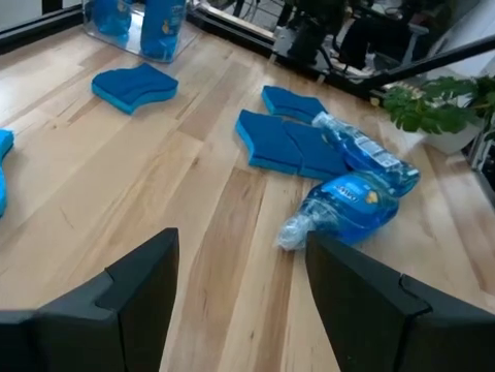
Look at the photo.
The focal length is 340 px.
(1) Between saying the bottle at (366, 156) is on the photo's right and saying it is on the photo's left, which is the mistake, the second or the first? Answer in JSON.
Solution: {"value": "the second"}
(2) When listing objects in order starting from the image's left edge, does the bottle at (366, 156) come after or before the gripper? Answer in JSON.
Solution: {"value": "after"}
